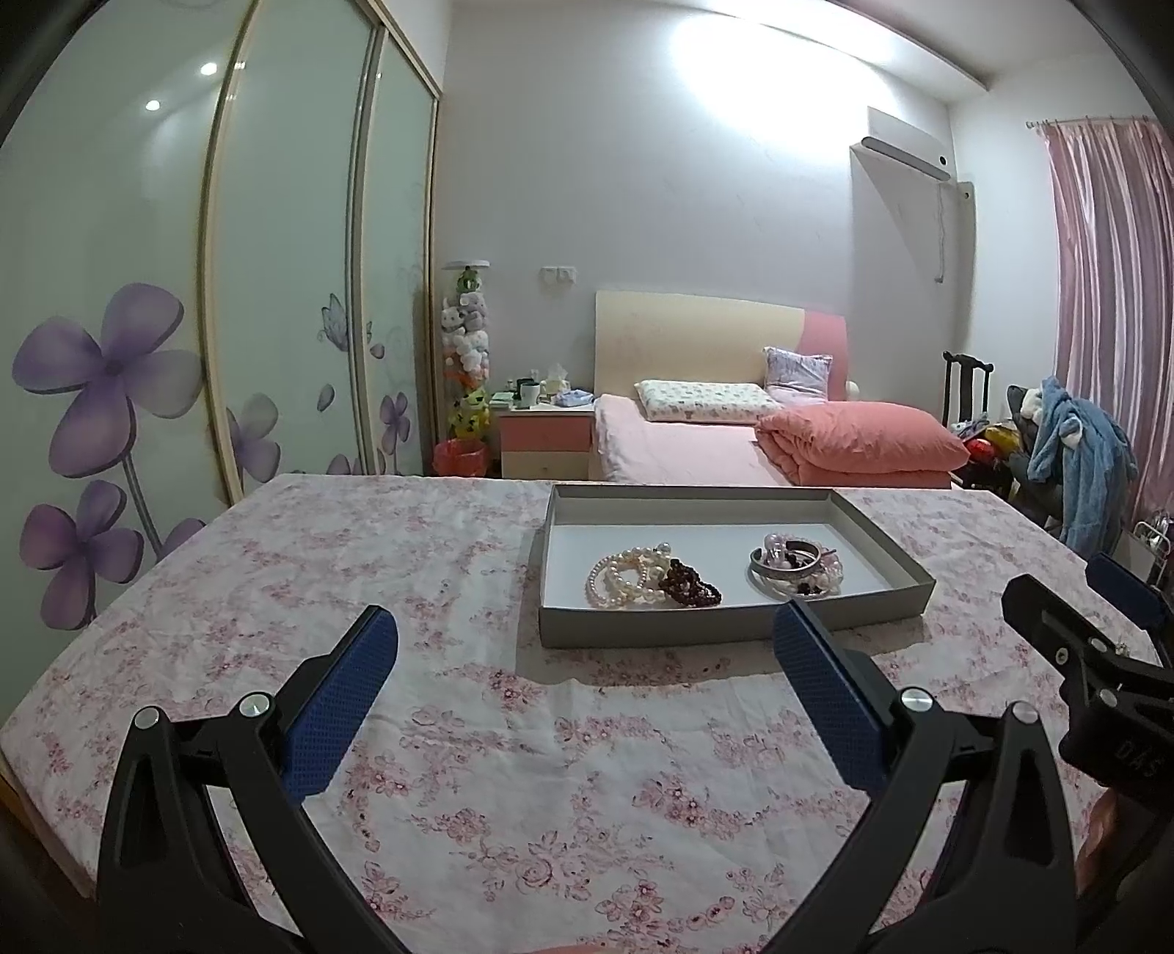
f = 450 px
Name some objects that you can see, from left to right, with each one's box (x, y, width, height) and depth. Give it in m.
1. red trash bin: [433, 439, 56, 39], 2.085 m
2. pink nightstand: [492, 404, 102, 77], 2.170 m
3. gray shallow tray: [539, 484, 397, 164], 0.455 m
4. pearl bracelet: [586, 542, 85, 67], 0.360 m
5. bed: [590, 291, 268, 195], 2.279 m
6. white patterned pillow: [636, 379, 142, 45], 2.010 m
7. pink folded quilt: [756, 402, 213, 86], 1.240 m
8. white patterned pillow: [763, 346, 71, 56], 2.233 m

